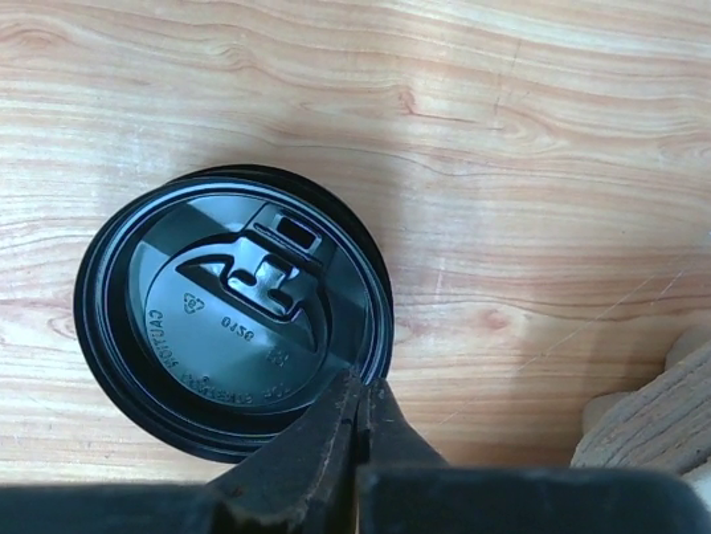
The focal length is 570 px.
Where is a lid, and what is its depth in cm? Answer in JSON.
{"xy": [235, 305], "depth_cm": 17.2}
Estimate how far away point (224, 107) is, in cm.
17.7
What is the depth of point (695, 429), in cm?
15.2
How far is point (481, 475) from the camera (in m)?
0.04
